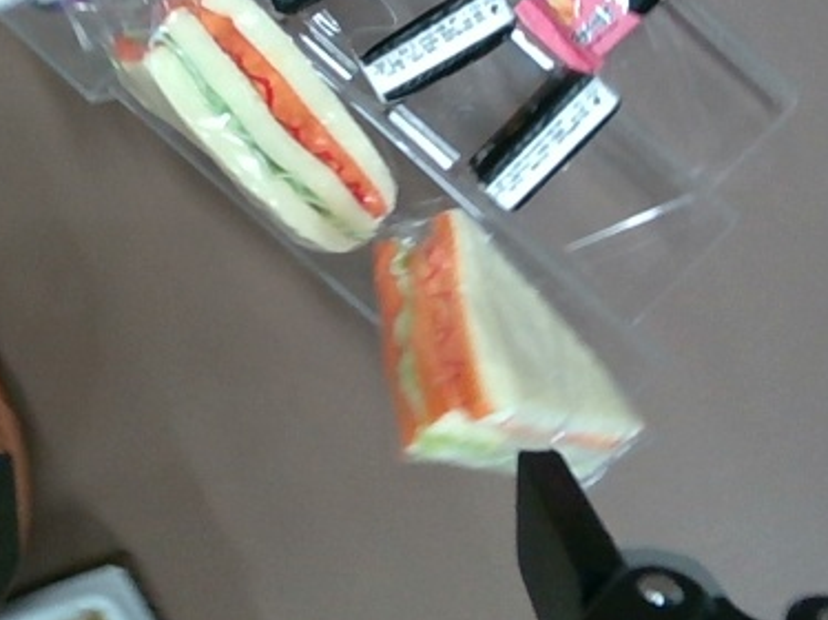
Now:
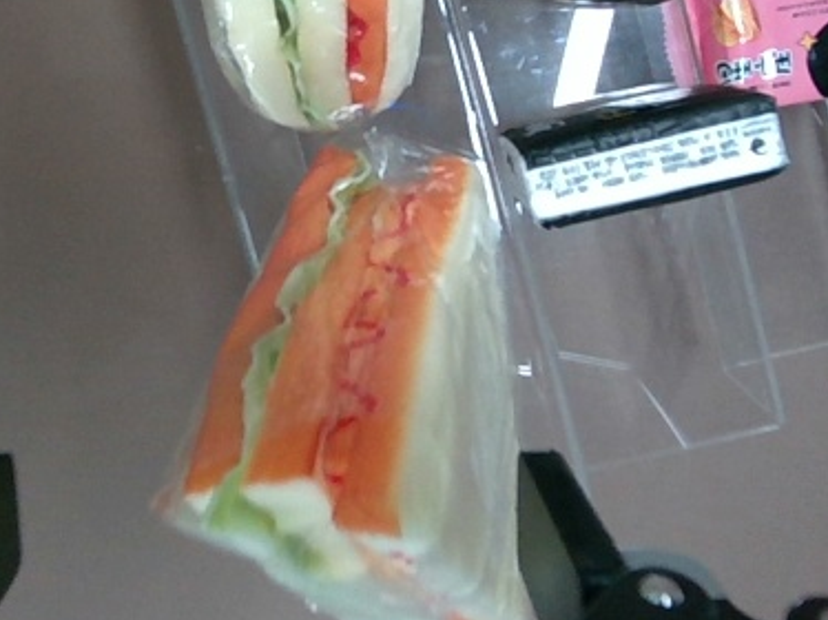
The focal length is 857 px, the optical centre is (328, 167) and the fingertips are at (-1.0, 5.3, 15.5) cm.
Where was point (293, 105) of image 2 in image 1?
[347, 239]
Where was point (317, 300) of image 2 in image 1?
[415, 328]
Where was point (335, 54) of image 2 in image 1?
[352, 203]
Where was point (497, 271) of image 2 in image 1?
[497, 255]
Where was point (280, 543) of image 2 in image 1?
[459, 446]
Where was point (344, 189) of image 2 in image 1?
[397, 261]
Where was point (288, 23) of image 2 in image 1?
[322, 208]
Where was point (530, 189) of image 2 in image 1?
[493, 196]
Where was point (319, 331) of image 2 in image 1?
[423, 342]
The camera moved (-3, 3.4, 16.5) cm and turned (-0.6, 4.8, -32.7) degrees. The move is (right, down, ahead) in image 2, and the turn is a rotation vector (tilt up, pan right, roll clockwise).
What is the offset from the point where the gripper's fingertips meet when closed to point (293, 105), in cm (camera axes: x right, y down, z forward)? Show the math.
Match in image 1: (347, 239)
Lens distortion: small
Without the rotation = (347, 239) rotated by (0.6, -4.8, 32.7) degrees = (239, 210)
Shift in y = 210 − 105 = 105 px
Pixels from centre = 210 − 167 = 43 px
Depth = (focal length × move down − pixels from centre × move ahead) ÷ shift = (857 × 3.4 − 43 × 16.5) ÷ 105 = (2913.8 − 709.5) ÷ 105 = 2204.3 ÷ 105 = 21.0 cm
Right of the camera = (x − centre x) × depth ÷ focal length = (293 − 328) × 21.0 ÷ 857 = -0.9 cm
Down from the camera = (y − centre y) × depth ÷ focal length = (105 − 167) × 21.0 ÷ 857 = -1.5 cm
From the fingertips = (right, down, depth) − fingertips = (-0.9, -1.5, 21.0) − (-1.0, 5.3, 15.5) = (0.1, -6.8, 5.5) cm
Would the fingertips close on that exact spot? no
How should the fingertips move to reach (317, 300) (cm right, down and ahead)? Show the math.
Match in image 1: (415, 328)
Lens distortion: small
Without the rotation = (415, 328) rotated by (0.6, -4.8, 32.7) degrees = (249, 321)
Shift in x = 249 − 317 = -68 px
Pixels from centre = 249 − 328 = -79 px
Depth = (focal length × move right − pixels from centre × move ahead) ÷ shift = (857 × (-3) − (-79) × 16.5) ÷ (-68) = (-2571 − (-1303.5)) ÷ (-68) = -1267.5 ÷ (-68) = 18.6 cm
Right of the camera = (x − centre x) × depth ÷ focal length = (317 − 328) × 18.6 ÷ 857 = -0.2 cm
Down from the camera = (y − centre y) × depth ÷ focal length = (300 − 167) × 18.6 ÷ 857 = 2.9 cm
From the fingertips = (right, down, depth) − fingertips = (-0.2, 2.9, 18.6) − (-1.0, 5.3, 15.5) = (0.8, -2.4, 3.1) cm
Would the fingertips close on that exact spot? no
